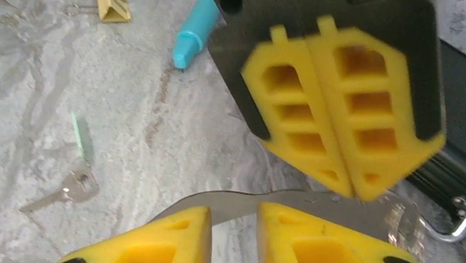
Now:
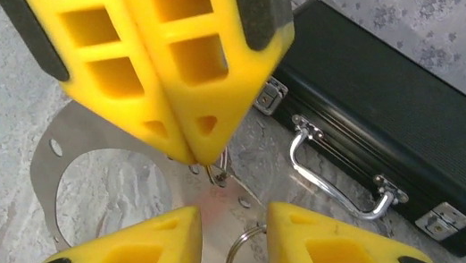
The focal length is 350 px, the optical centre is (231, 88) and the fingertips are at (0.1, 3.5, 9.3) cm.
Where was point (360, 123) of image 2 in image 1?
[448, 149]
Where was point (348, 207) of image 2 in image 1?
[428, 229]
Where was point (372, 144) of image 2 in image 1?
[456, 168]
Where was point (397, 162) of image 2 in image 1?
out of view
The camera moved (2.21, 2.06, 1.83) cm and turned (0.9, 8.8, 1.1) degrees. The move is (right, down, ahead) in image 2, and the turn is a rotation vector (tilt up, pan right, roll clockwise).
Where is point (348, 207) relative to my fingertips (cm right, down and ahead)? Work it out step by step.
Same point in image 1: (428, 229)
Lens distortion: small, but the parallax is too slight for a reliable depth
Depth by eye ≈ 31.9 cm
Right of the camera = (x − centre x) × depth / focal length = (348 − 231) × 31.9 / 350 = 10.7 cm
Down from the camera = (y − centre y) × depth / focal length = (207 − 88) × 31.9 / 350 = 10.8 cm
Offset = (right, down, depth) − fingertips = (10.7, 10.8, 31.9) − (0.1, 3.5, 9.3) = (10.6, 7.3, 22.6) cm
Between the fingers? no
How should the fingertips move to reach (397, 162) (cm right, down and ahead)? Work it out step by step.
Same point in image 1: out of view, so can't triangulate
Depth by eye ≈ 31.4 cm
Right of the camera = (x − centre x) × depth / focal length = (397 − 231) × 31.4 / 350 = 14.9 cm
Down from the camera = (y − centre y) × depth / focal length = (162 − 88) × 31.4 / 350 = 6.6 cm
Offset = (right, down, depth) − fingertips = (14.9, 6.6, 31.4) − (0.1, 3.5, 9.3) = (14.8, 3.1, 22.1) cm
Between the fingers? no
